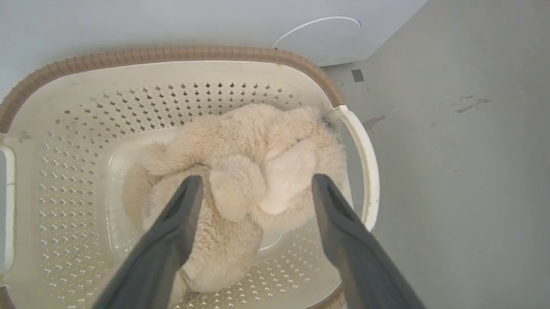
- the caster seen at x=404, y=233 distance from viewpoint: Can't see any caster.
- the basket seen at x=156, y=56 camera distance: 237mm.
